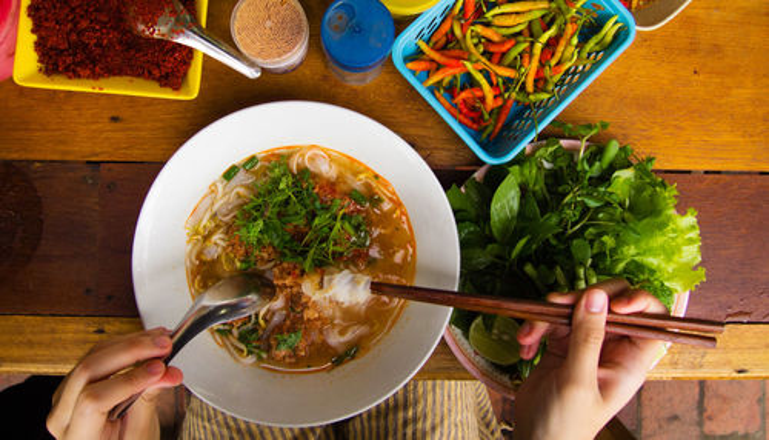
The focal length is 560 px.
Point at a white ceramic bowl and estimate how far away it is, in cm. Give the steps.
Pixel: (176, 293)
Edges: (243, 111), (342, 416)
Apparent span = √((342 − 243)² + (416 − 111)²) = 321 px
Actual span ≈ 21.2 cm
Distance = focal length × actual span ÷ apparent span = 560 × 21.2 ÷ 321 = 37.0 cm
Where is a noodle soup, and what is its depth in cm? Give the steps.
Pixel: (303, 254)
Edges: (254, 156), (356, 356)
Apparent span = √((356 − 254)² + (356 − 156)²) = 225 px
Actual span ≈ 16.0 cm
Distance = focal length × actual span ÷ apparent span = 560 × 16.0 ÷ 225 = 39.8 cm
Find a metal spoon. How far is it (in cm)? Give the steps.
Pixel: (213, 314)
Edges: (109, 411), (262, 277)
Apparent span = √((262 − 109)² + (411 − 277)²) = 203 px
Actual span ≈ 13.1 cm
Distance = focal length × actual span ÷ apparent span = 560 × 13.1 ÷ 203 = 36.1 cm
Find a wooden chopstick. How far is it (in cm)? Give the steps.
Pixel: (562, 313)
Edges: (371, 288), (722, 331)
Apparent span = √((722 − 371)² + (331 − 288)²) = 354 px
Actual span ≈ 20.0 cm
Distance = focal length × actual span ÷ apparent span = 560 × 20.0 ÷ 354 = 31.6 cm
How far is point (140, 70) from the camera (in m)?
0.367
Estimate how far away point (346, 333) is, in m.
0.406
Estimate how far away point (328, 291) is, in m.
0.386
